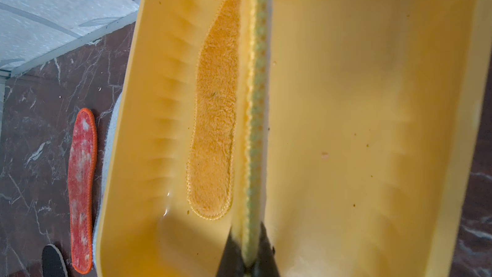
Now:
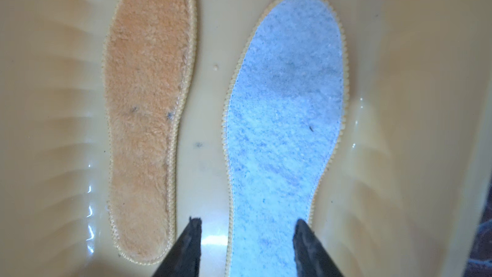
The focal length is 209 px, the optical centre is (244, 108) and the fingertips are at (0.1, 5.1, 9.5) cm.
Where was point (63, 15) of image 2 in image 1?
[179, 33]
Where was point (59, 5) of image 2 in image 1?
[178, 26]
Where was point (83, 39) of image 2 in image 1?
[187, 48]
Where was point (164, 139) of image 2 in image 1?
[232, 114]
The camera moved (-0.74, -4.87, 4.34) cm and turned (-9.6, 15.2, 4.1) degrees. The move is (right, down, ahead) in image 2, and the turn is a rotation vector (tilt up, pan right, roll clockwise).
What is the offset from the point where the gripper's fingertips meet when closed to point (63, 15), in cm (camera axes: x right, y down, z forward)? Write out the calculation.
Match in image 1: (179, 33)
Lens distortion: small
With the camera's turn undone = (179, 33) rotated by (9.6, -15.2, -4.1) degrees = (93, -16)
Shift in y = -16 - 15 = -31 px
Pixels from centre = -16 - 108 = -124 px
Depth = (focal length · move down - pixels from centre · move ahead) / shift = (209 · (-4.87) - (-124) · 4.34) / (-31) = (-1017.83 - (-538.16)) / (-31) = -479.67 / (-31) = 15.5 cm
Right of the camera ≈ -13.5 cm
Down from the camera ≈ -6.5 cm
From the fingertips = (right, down, depth) - fingertips = (-13.5, -6.5, 15.5) - (0.1, 5.1, 9.5) = (-13.6, -11.6, 6.0) cm
Between the fingers? no
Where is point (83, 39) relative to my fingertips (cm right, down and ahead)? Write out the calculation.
Match in image 1: (187, 48)
Lens distortion: small
With the camera's turn undone = (187, 48) rotated by (9.6, -15.2, -4.1) degrees = (108, 4)
Shift in y = 4 - 39 = -35 px
Pixels from centre = 4 - 108 = -104 px
Depth = (focal length · move down - pixels from centre · move ahead) / shift = (209 · (-4.87) - (-104) · 4.34) / (-35) = (-1017.83 - (-451.36)) / (-35) = -566.47 / (-35) = 16.2 cm
Right of the camera ≈ -12.5 cm
Down from the camera ≈ -5.0 cm
From the fingertips = (right, down, depth) - fingertips = (-12.5, -5.0, 16.2) - (0.1, 5.1, 9.5) = (-12.6, -10.1, 6.7) cm
Between the fingers? no
